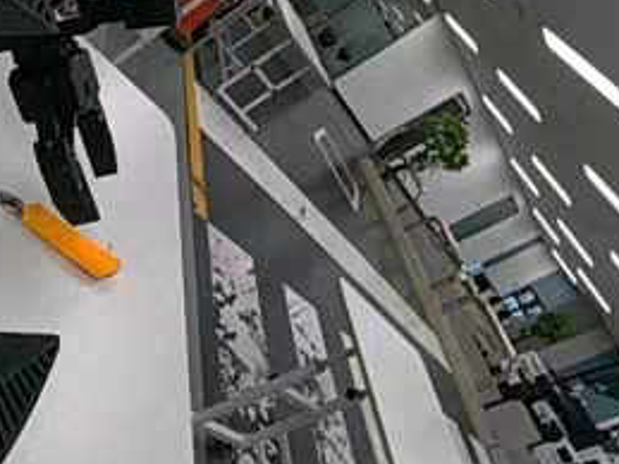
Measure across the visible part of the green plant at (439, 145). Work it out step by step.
Real size ≈ 76.2 cm
Edges: (439, 116), (439, 166)
Apparent size = 166 - 116 = 50 px
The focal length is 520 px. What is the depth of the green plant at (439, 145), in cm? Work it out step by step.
Distance = focal length * real size / apparent size = 520 * 76.2 / 50 = 792.5 cm
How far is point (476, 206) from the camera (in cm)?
849.9
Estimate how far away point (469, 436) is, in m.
5.135
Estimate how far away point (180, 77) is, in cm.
339.3
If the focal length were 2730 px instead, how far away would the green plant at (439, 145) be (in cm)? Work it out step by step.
Distance = focal length * real size / apparent size = 2730 * 76.2 / 50 = 4160.5 cm
